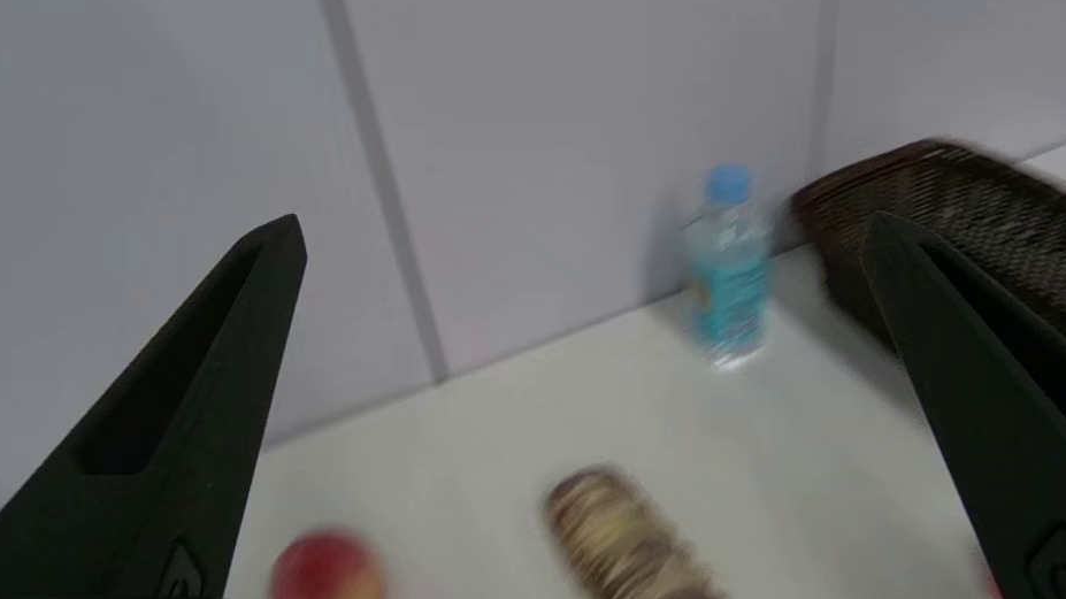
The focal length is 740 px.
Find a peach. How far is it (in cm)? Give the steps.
Pixel: (329, 573)
Endpoints: (271, 590), (383, 590)
Size in pixels = 383 - 271 = 112 px
Real size: about 6.9 cm
Distance = focal length * real size / size in pixels = 740 * 6.9 / 112 = 45.6 cm
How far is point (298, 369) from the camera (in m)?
0.62
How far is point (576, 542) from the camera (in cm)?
48.7
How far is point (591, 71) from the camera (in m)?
0.57
